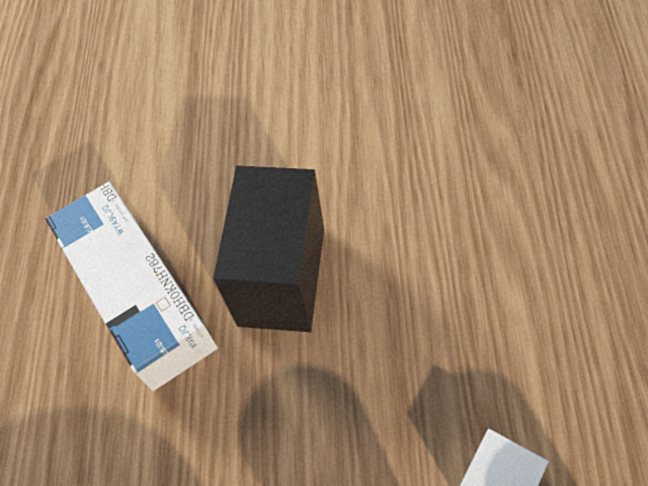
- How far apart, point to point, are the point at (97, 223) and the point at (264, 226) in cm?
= 12.9
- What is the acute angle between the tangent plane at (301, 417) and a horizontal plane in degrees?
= 0
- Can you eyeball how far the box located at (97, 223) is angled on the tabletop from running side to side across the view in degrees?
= 55
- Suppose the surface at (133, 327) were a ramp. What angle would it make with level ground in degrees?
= 0
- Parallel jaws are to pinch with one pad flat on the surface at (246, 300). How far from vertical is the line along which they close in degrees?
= 90
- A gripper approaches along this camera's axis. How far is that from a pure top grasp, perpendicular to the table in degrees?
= 29
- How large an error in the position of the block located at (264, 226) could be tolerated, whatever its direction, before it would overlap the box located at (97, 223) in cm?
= 1.9
